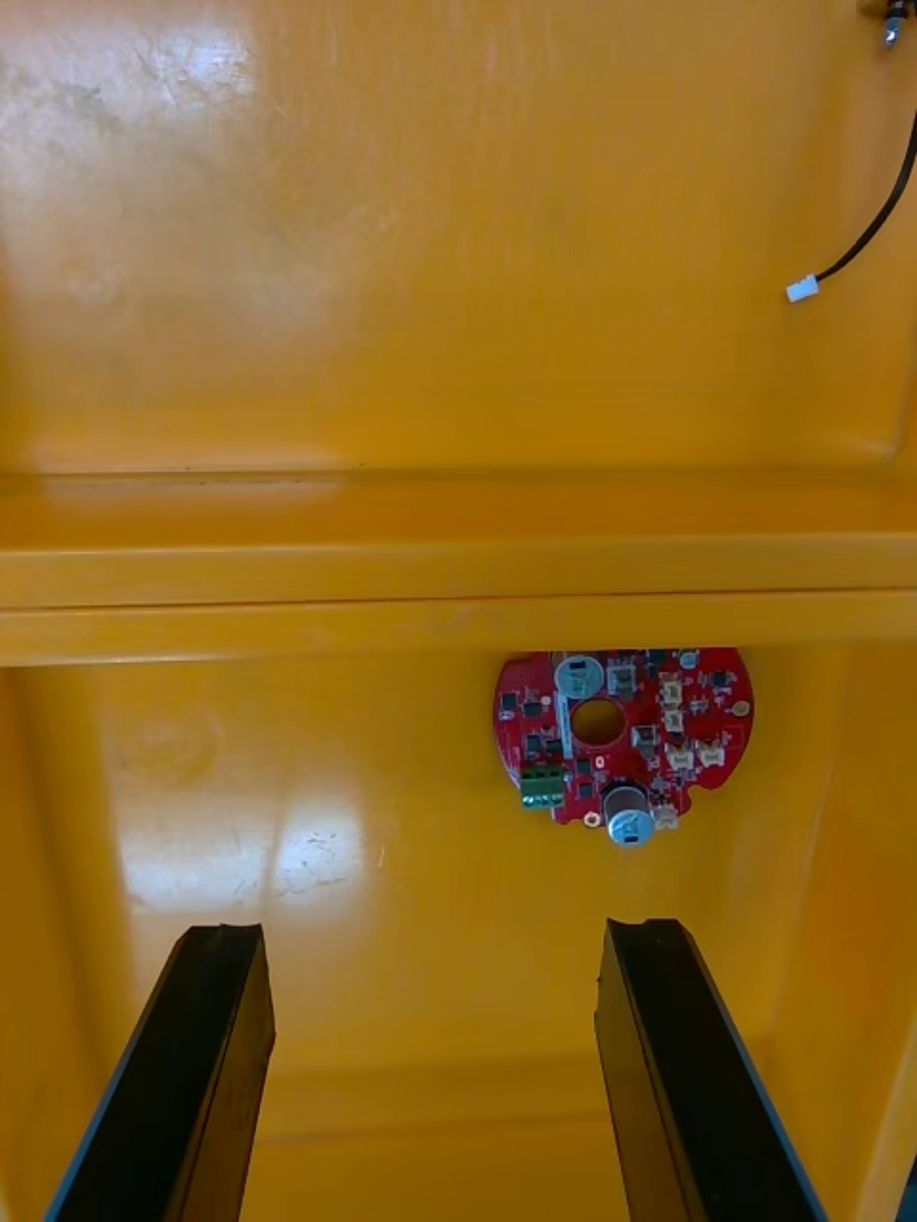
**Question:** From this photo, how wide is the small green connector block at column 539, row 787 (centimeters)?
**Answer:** 1.5 centimeters

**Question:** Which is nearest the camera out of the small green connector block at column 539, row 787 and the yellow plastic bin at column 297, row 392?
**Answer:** the yellow plastic bin

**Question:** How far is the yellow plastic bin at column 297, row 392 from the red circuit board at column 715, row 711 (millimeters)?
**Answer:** 177 millimeters

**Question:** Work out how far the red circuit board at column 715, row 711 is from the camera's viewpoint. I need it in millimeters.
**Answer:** 263 millimeters

